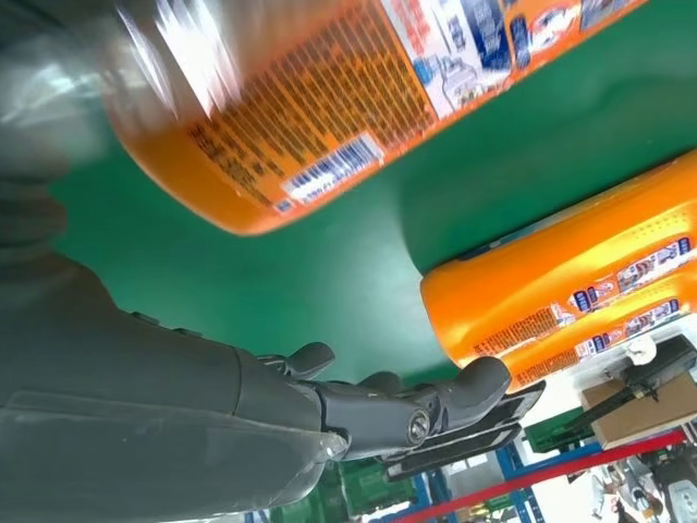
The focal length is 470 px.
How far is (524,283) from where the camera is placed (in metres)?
0.32

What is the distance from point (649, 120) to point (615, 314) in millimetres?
196

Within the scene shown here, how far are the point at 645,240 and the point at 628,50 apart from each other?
132 millimetres

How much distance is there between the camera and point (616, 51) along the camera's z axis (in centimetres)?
22.3

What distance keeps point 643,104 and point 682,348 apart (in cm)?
72.4

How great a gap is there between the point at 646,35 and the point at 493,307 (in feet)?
0.62

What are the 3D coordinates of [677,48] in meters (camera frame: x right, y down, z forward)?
(0.170, -0.110, 0.228)

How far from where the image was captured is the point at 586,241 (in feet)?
1.01

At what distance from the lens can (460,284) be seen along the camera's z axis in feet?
1.12

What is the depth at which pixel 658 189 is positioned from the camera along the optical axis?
0.29 m

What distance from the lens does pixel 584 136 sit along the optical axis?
0.27 m

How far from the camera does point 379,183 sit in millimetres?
275

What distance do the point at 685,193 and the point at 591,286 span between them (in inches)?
3.24

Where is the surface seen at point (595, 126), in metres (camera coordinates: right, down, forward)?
(0.147, -0.080, 0.268)

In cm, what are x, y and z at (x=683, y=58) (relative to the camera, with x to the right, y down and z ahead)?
(17.8, -10.8, 23.4)

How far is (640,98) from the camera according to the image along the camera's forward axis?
25.5 cm

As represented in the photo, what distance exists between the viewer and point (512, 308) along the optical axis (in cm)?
32.8
